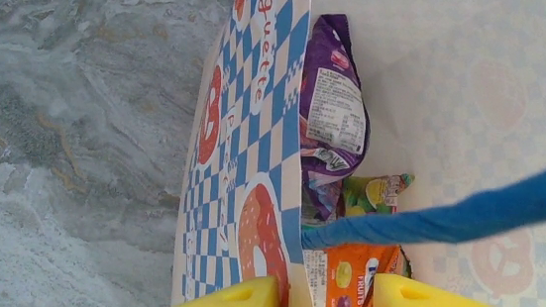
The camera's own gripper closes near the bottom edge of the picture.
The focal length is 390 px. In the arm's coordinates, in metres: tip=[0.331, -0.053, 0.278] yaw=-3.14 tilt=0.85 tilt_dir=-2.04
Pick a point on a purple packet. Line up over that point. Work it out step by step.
Purple packet: pixel (332, 121)
Going straight down, the gripper lands at: (178, 271)
Gap right in the image ≈ 0.090 m
Gap up in the image ≈ 0.113 m
Image right, in the arm's axes = (cos(yaw), sin(yaw)) = (cos(-3.14), sin(-3.14)) = (-1.000, -0.002)
Image up, in the arm's axes = (-sin(yaw), cos(yaw)) = (0.002, -1.000)
Move = gap right * image right + gap up * image up = 0.090 * (-1.000, -0.002) + 0.113 * (0.002, -1.000) = (-0.090, -0.113) m
New position = tip + move = (0.331, -0.053) + (-0.090, -0.113) = (0.241, -0.166) m
Distance to move = sqrt((-0.090)^2 + (-0.113)^2) = 0.144 m
Lined up already (within 0.02 m)? 0.144 >= 0.02, so no
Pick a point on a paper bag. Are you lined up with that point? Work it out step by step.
Paper bag: pixel (491, 22)
Going straight down, the gripper lands at: (178, 271)
Gap right in the image ≈ 0.155 m
Gap up in the image ≈ 0.161 m
Image right, in the arm's axes = (cos(yaw), sin(yaw)) = (cos(-3.14), sin(-3.14)) = (-1.000, -0.002)
Image up, in the arm's axes = (-sin(yaw), cos(yaw)) = (0.002, -1.000)
Move = gap right * image right + gap up * image up = 0.155 * (-1.000, -0.002) + 0.161 * (0.002, -1.000) = (-0.155, -0.161) m
New position = tip + move = (0.331, -0.053) + (-0.155, -0.161) = (0.176, -0.214) m
Distance to move = sqrt((-0.155)^2 + (-0.161)^2) = 0.223 m
Lined up (within 0.02 m)? 0.223 >= 0.02, so no
